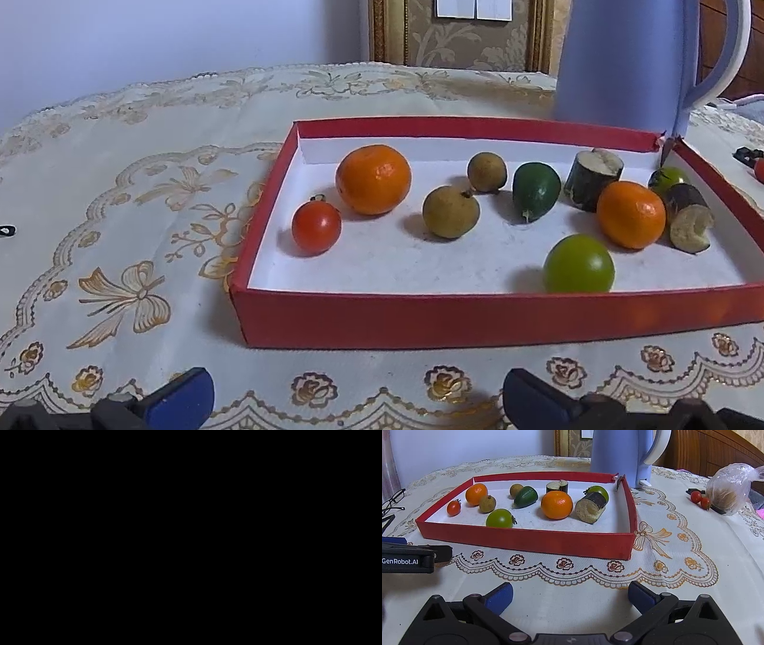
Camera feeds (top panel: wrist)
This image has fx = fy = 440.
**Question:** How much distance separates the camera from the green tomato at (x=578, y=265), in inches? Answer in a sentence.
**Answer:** The distance between the lens and the green tomato at (x=578, y=265) is 7.0 in.

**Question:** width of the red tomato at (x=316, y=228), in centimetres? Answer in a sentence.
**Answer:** The breadth of the red tomato at (x=316, y=228) is about 2.9 cm.

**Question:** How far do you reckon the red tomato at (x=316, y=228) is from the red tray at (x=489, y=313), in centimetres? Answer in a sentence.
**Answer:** The estimated distance from the red tray at (x=489, y=313) to the red tomato at (x=316, y=228) is 10.1 cm.

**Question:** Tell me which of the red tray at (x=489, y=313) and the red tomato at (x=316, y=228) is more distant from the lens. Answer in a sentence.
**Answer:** Of the red tray at (x=489, y=313) and the red tomato at (x=316, y=228), the one with the larger depth is the red tomato.

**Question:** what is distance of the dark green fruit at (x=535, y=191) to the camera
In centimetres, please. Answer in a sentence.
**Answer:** In this image, the depth of the dark green fruit at (x=535, y=191) is roughly 24.3 cm.

